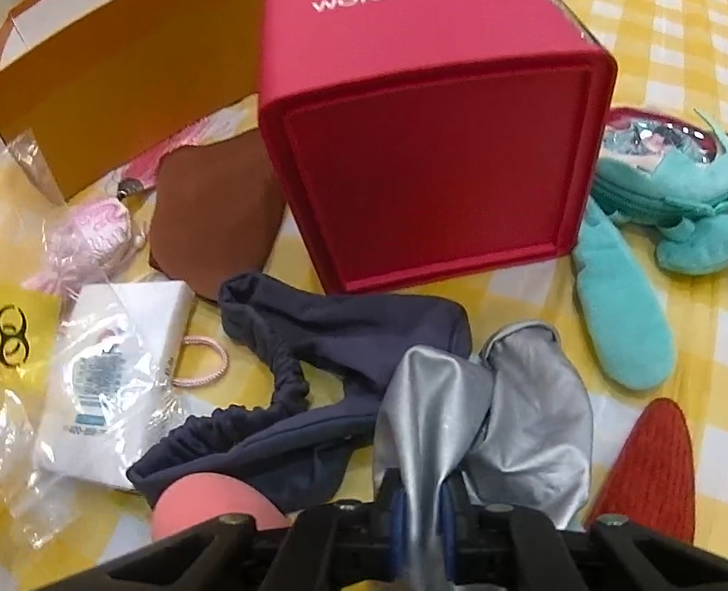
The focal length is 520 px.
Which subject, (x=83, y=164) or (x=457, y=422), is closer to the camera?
(x=457, y=422)

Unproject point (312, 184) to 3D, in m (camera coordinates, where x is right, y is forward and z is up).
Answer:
(-0.018, 0.175, 0.038)

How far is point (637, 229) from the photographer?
0.755 ft

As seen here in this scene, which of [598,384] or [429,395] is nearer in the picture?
[429,395]

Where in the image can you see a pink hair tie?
(203,364)

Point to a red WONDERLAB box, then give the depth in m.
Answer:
[427, 141], 0.166 m

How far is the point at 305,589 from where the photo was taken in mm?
68

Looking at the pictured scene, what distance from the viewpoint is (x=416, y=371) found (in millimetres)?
149

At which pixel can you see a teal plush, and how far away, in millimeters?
[678, 238], 210 millimeters

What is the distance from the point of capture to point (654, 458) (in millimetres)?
163

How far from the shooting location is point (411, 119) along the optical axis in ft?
0.517

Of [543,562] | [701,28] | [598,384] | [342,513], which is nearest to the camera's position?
[543,562]

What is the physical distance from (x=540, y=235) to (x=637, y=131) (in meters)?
0.097

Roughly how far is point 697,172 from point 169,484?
0.263m

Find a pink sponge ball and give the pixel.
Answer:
(210, 503)

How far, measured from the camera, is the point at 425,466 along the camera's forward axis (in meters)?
0.135

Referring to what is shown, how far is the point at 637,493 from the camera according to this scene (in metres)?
0.155

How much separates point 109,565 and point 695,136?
30.2cm

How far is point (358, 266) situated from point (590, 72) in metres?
0.120

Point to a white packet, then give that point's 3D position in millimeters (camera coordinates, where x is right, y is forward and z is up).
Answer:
(109,378), at (-115, 214, -34)

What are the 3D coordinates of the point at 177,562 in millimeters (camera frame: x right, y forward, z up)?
(-35, 80, -46)

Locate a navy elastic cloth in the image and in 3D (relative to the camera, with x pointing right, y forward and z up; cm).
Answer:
(329, 364), at (-1.3, 19.9, -2.6)

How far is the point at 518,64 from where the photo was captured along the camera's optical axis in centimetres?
14.2
